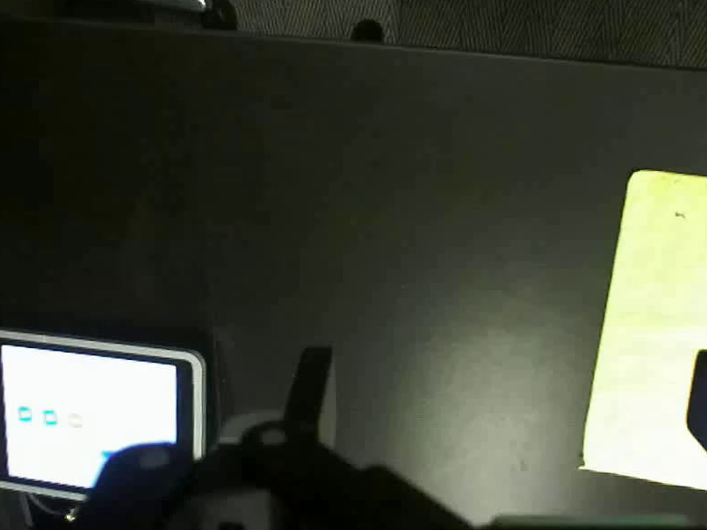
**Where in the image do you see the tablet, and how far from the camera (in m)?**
x=92, y=416, 0.778 m

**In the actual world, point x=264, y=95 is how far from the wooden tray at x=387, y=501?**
I don't see the wooden tray anywhere in the frame.

